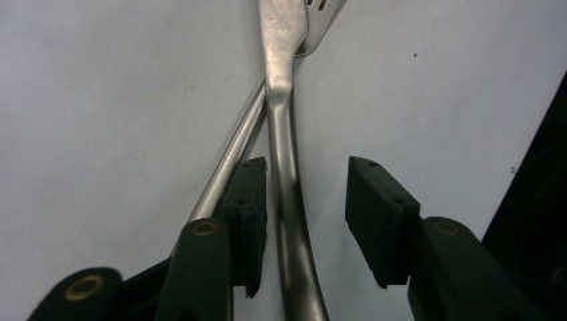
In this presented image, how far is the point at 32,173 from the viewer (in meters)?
0.115

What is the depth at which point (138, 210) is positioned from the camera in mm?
117

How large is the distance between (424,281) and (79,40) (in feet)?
0.504

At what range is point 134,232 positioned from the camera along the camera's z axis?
116 mm

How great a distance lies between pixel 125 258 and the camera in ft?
0.375

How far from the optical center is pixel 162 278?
0.064m

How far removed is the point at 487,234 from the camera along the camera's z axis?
0.138 meters

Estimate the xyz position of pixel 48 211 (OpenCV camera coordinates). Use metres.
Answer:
(-0.093, 0.020, 0.114)

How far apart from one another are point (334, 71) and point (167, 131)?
7.8 cm

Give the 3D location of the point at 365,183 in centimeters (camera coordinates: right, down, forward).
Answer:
(2.4, 0.7, 8.4)

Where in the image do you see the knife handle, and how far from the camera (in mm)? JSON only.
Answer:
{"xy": [289, 201], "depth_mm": 119}

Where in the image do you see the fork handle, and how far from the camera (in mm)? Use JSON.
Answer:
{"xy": [232, 157], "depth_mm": 122}

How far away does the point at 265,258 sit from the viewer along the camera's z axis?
11.9 cm

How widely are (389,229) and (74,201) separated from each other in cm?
11.8

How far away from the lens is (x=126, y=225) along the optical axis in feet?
0.381

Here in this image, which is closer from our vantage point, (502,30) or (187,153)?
(187,153)

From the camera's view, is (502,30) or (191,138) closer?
(191,138)
